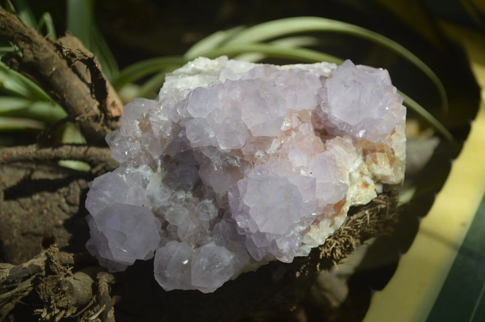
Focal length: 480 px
Seen from the camera, of point (259, 223) and point (267, 275) the further one is point (267, 275).
The distance separating point (288, 132) and the pale violet crystal seen at (243, 167) is roughly 2 centimeters.
From where the picture was taken, the pale violet crystal is about 17 centimeters away.
Measured from the camera, point (316, 163) is 16 centimeters away.
Measured from the camera, point (288, 132) is 17 centimeters away.
As the crow flies, point (267, 275) to point (259, 223) is 4 centimeters.
